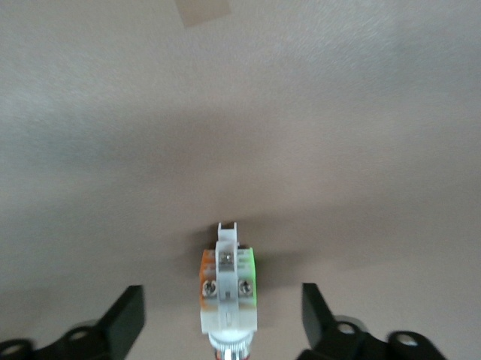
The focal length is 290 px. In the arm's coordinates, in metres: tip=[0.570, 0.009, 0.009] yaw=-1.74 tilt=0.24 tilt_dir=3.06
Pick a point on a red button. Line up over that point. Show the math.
Red button: pixel (227, 288)
Going straight down, the gripper lands at: (224, 293)
Error right in the image ≈ 0.002 m
Error up in the image ≈ 0.013 m
Image right, in the arm's axes = (cos(yaw), sin(yaw)) = (cos(-1.74), sin(-1.74)) = (-0.168, -0.986)
Image up, in the arm's axes = (-sin(yaw), cos(yaw)) = (0.986, -0.168)
Move = error right · image right + error up · image up = 0.002 · (-0.168, -0.986) + 0.013 · (0.986, -0.168) = (0.012, -0.004) m
Goal = tip + move = (0.570, 0.009) + (0.012, -0.004) = (0.582, 0.005) m
Distance to move = √(0.012² + (-0.004)²) = 0.013 m
Lined up to begin with (within 0.02 m)? 0.013 < 0.02, so yes
